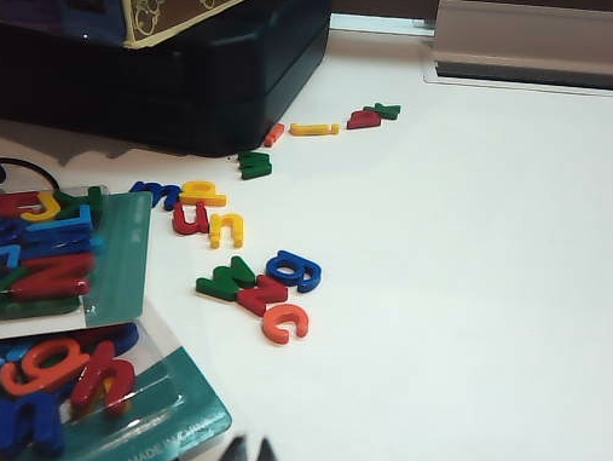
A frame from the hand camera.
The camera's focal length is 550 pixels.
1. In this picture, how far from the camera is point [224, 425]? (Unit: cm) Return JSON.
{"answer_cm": 22}
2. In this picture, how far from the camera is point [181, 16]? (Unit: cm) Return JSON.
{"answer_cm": 38}
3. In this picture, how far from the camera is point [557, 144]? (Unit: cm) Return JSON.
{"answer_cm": 46}
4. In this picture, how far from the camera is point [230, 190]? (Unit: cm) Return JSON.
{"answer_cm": 38}
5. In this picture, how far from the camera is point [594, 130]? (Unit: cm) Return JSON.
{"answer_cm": 49}
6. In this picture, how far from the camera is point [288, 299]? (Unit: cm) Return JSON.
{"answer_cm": 30}
